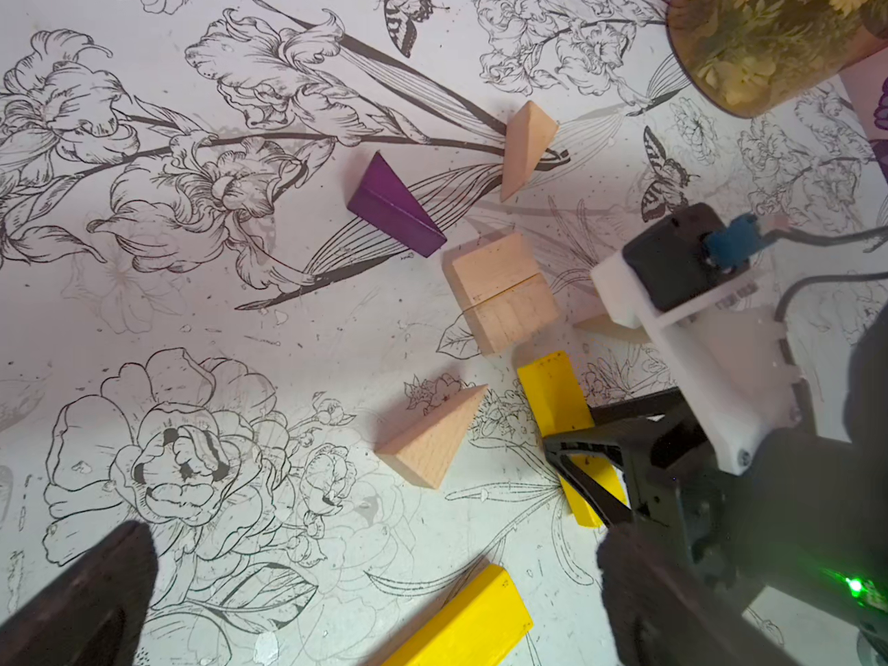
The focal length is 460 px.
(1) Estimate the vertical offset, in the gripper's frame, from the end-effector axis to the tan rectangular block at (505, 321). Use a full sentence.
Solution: In the gripper's frame, the vertical correction needed to align with the tan rectangular block at (505, 321) is 5.7 cm down.
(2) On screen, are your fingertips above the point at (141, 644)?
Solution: Yes.
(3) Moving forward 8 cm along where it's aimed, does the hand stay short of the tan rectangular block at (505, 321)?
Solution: yes
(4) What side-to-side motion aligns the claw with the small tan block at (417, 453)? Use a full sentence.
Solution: Laterally, the small tan block at (417, 453) lies away from the gripper tips by 1.8 cm right.
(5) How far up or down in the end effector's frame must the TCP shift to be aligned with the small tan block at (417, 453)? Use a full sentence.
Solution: The gripper's vertical error to the small tan block at (417, 453), expressed in its own frame, is 8.1 cm down.
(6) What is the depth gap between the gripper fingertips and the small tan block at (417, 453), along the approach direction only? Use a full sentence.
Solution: The gripper's remaining advance to be level with the small tan block at (417, 453) is 10.6 cm.
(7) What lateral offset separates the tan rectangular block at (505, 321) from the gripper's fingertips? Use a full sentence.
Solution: With respect to the gripper tips, the lateral displacement of the tan rectangular block at (505, 321) is 7.6 cm right.
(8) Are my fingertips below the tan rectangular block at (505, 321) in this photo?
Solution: Yes.
